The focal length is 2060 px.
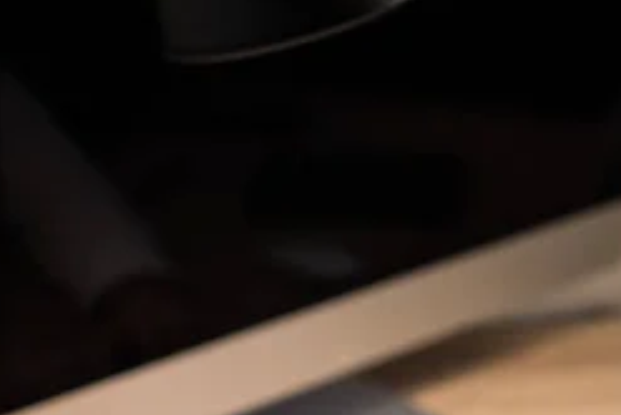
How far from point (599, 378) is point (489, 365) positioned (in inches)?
3.9

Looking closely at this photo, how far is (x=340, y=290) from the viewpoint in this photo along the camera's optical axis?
164cm

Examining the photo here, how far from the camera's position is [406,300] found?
1687 mm

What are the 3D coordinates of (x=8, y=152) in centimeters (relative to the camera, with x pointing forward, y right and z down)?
(140, -20, -4)

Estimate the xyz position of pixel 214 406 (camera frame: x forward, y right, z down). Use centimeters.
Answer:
(158, -7, 15)

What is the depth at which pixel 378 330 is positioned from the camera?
1.68 metres

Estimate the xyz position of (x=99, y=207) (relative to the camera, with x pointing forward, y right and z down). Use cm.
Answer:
(147, -15, 0)

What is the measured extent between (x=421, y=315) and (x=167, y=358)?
0.26m

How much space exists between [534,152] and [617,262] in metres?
0.18

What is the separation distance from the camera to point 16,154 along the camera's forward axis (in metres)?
1.40

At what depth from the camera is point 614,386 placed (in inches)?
70.7

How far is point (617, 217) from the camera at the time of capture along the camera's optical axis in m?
1.85

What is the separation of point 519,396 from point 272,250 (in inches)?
12.2

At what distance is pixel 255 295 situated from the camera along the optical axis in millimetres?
1584

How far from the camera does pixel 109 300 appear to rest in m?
1.50

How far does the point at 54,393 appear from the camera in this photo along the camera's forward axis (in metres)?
1.48

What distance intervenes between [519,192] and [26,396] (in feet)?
1.62

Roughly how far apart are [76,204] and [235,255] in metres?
0.16
